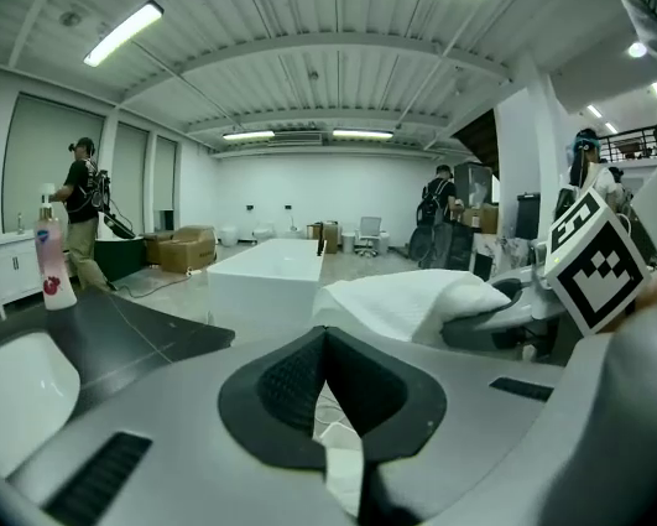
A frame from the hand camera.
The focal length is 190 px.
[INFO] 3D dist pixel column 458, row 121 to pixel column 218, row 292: 4.1 m
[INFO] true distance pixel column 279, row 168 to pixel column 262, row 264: 3.6 m
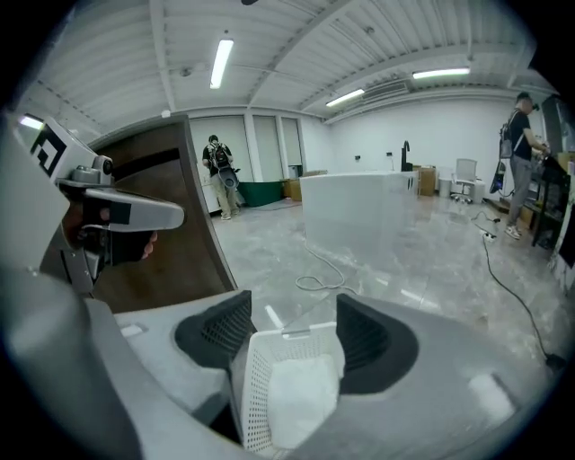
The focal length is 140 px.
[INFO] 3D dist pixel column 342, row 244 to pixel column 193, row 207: 0.9 m
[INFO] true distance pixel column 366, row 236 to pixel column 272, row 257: 0.7 m
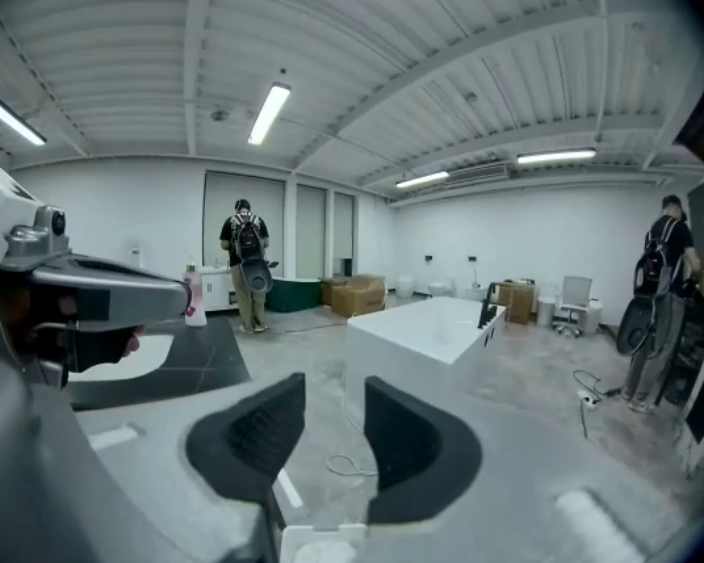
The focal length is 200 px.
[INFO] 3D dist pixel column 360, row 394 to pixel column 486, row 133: 3.7 m
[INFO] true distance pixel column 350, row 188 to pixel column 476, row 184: 2.9 m
